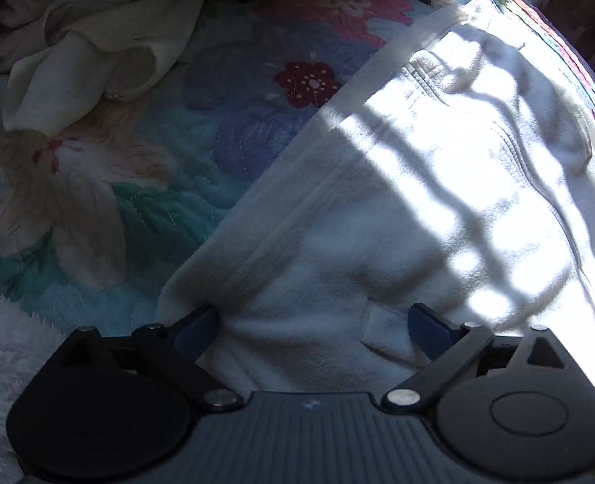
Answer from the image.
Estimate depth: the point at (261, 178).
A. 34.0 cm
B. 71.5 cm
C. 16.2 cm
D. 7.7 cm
C. 16.2 cm
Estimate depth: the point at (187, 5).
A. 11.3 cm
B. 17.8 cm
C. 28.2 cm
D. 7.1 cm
B. 17.8 cm
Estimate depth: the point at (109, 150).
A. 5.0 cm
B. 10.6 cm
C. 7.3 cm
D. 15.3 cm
D. 15.3 cm
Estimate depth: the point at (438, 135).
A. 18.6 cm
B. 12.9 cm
A. 18.6 cm
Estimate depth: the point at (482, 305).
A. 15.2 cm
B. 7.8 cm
A. 15.2 cm
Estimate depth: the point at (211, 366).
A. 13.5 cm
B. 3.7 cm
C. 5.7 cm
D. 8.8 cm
A. 13.5 cm
